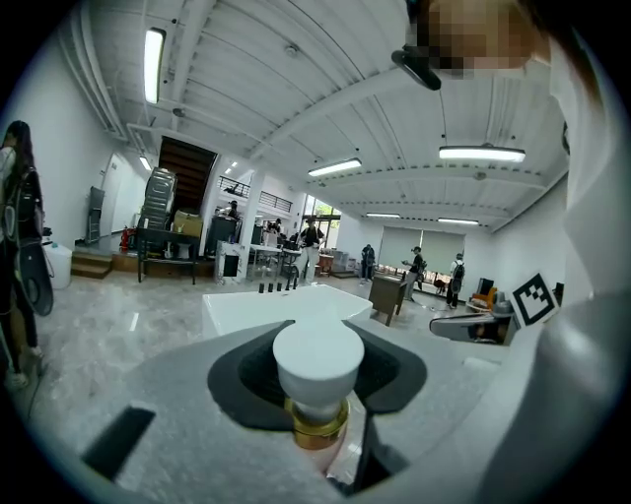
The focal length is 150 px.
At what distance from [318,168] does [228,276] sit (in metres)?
2.78

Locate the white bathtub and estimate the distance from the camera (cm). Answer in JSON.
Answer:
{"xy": [251, 310], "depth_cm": 95.5}

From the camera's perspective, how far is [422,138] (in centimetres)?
159.9

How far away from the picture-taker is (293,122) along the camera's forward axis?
71.38 inches

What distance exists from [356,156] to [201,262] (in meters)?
3.73

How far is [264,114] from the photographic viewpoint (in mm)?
1787

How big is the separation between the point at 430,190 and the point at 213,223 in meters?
5.24

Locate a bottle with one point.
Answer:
(317, 369)

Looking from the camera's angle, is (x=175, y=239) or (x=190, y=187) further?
(x=190, y=187)

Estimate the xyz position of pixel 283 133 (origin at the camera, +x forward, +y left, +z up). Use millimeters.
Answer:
(1998, 496, 1817)

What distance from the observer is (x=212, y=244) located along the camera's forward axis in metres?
2.98

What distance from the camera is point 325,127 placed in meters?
1.95

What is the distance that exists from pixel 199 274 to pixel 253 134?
3014 millimetres

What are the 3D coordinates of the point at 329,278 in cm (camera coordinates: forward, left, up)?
(529.1, -54.4, -111.5)

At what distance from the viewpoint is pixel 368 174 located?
3057 mm

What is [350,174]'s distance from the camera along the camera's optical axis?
3336 mm

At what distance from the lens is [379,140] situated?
1959mm

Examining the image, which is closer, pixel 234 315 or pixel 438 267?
pixel 234 315

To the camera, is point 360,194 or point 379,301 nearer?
point 379,301
